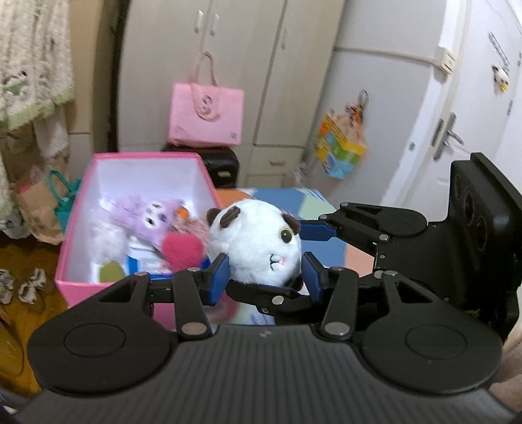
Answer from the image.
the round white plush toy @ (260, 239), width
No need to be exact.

6 centimeters

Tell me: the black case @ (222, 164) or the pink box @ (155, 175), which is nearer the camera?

the pink box

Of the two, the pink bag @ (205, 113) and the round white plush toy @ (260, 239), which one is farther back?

the pink bag

